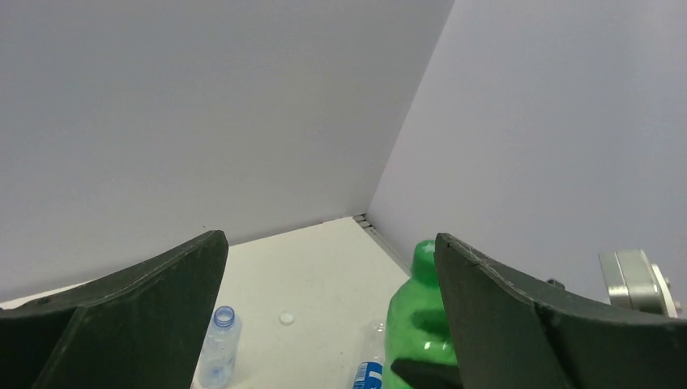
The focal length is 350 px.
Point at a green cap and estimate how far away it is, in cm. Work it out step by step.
Pixel: (423, 271)
Endpoints: (421, 242), (425, 284)
Apparent size = √((425 − 421)² + (284 − 242)²) = 42 px
True size ≈ 2.9 cm
Distance from the camera = focal length × true size / apparent size = 350 × 2.9 / 42 = 24.2 cm
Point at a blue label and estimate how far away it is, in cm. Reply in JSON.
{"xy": [368, 366], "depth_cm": 64.3}
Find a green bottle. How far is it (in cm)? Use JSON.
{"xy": [418, 336], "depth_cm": 24.6}
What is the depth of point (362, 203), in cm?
112.2
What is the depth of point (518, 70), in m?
0.749
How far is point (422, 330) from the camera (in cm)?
24.7
